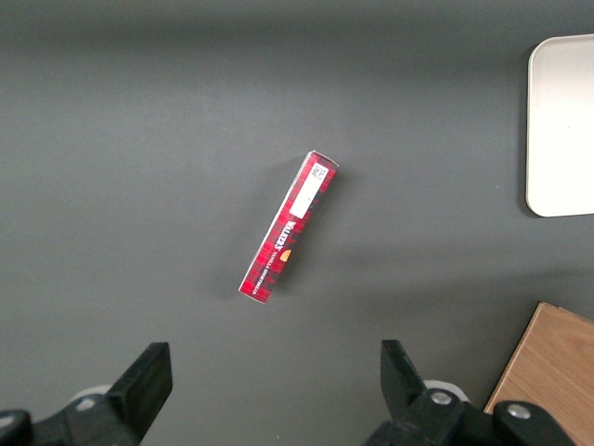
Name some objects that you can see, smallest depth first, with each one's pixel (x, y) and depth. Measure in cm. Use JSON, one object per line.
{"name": "red plaid shortbread box", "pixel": [316, 172], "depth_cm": 46.8}
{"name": "white plastic tray", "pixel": [560, 172], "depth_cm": 55.7}

